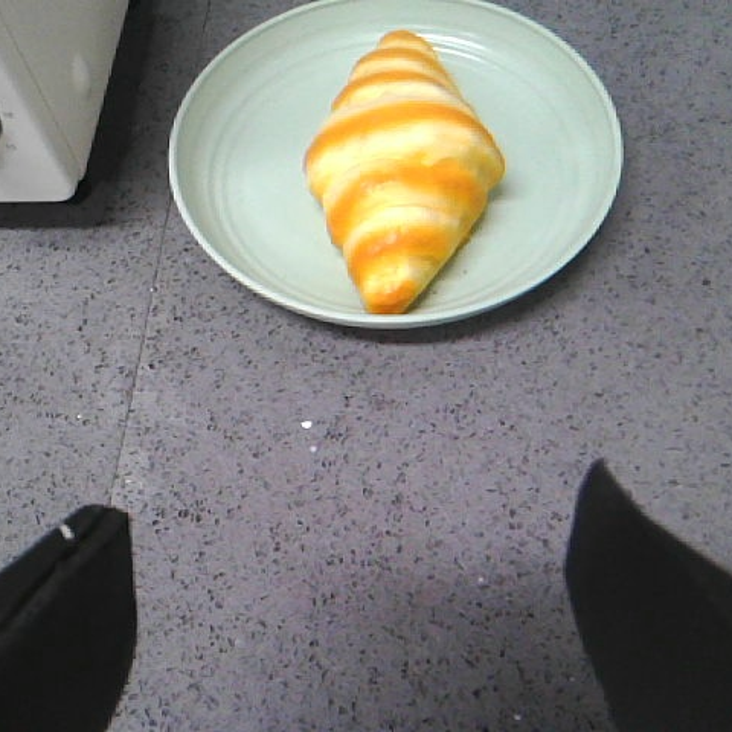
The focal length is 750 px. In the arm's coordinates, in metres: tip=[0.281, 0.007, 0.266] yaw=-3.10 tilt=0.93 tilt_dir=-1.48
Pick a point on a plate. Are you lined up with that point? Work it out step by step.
Plate: at (252, 113)
Spot straight below the gripper: (386, 699)
Error right in the picture ≈ -0.051 m
Error up in the picture ≈ 0.262 m
Picture right, in the arm's axes = (cos(yaw), sin(yaw)) = (cos(-3.10), sin(-3.10)) = (-0.999, -0.042)
Picture up, in the arm's axes = (-sin(yaw), cos(yaw)) = (0.042, -0.999)
Move = error right × picture right + error up × picture up = -0.051 × (-0.999, -0.042) + 0.262 × (0.042, -0.999) = (0.062, -0.260) m
Goal = tip + move = (0.281, 0.007) + (0.062, -0.260) = (0.343, -0.253) m
Length of the move = √(0.062² + (-0.260)²) = 0.267 m
Lined up (within 0.02 m)? 0.267 ≥ 0.02, so no
